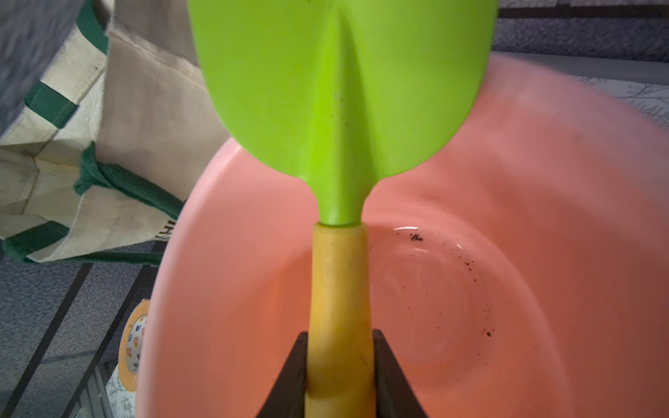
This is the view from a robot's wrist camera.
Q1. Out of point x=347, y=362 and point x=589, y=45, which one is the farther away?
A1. Point x=589, y=45

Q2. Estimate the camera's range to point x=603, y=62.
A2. 0.218 m

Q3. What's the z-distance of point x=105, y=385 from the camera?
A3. 0.443 m

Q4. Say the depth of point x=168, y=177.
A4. 0.190 m

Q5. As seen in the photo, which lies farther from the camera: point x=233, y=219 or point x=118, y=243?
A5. Point x=118, y=243

